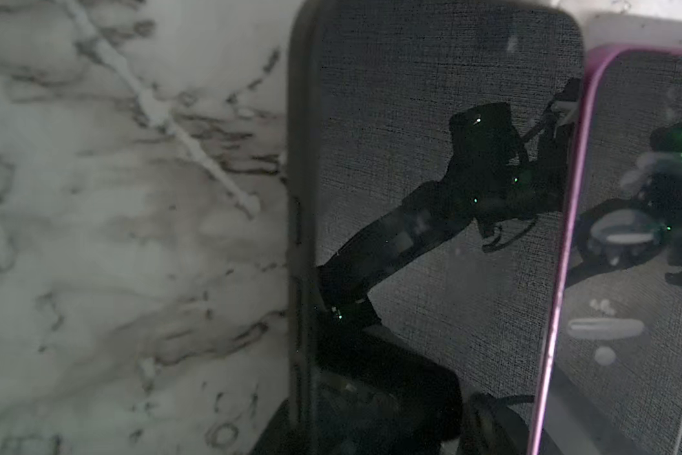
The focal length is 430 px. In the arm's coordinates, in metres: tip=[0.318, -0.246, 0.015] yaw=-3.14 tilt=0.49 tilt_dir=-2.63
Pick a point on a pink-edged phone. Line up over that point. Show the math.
Pink-edged phone: at (661, 247)
Going straight down, the gripper lands at: (376, 425)
Gap right in the image ≈ 0.087 m
Gap up in the image ≈ 0.025 m
Image right, in the arm's axes = (cos(yaw), sin(yaw)) = (cos(-3.14), sin(-3.14)) = (-1.000, -0.002)
Image up, in the arm's axes = (-sin(yaw), cos(yaw)) = (0.002, -1.000)
Move = gap right × image right + gap up × image up = 0.087 × (-1.000, -0.002) + 0.025 × (0.002, -1.000) = (-0.087, -0.025) m
New position = tip + move = (0.318, -0.246) + (-0.087, -0.025) = (0.231, -0.271) m
Length of the move = √((-0.087)² + (-0.025)²) = 0.091 m
Lined up to begin with (within 0.02 m)? 0.091 ≥ 0.02, so no
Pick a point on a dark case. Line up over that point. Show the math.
Dark case: at (433, 179)
Going straight down, the gripper lands at: (376, 425)
Gap right in the image ≈ 0.010 m
Gap up in the image ≈ 0.052 m
Image right, in the arm's axes = (cos(yaw), sin(yaw)) = (cos(-3.14), sin(-3.14)) = (-1.000, -0.002)
Image up, in the arm's axes = (-sin(yaw), cos(yaw)) = (0.002, -1.000)
Move = gap right × image right + gap up × image up = 0.010 × (-1.000, -0.002) + 0.052 × (0.002, -1.000) = (-0.010, -0.052) m
New position = tip + move = (0.318, -0.246) + (-0.010, -0.052) = (0.308, -0.298) m
Length of the move = √((-0.010)² + (-0.052)²) = 0.053 m
Lined up to begin with (within 0.02 m)? 0.053 ≥ 0.02, so no
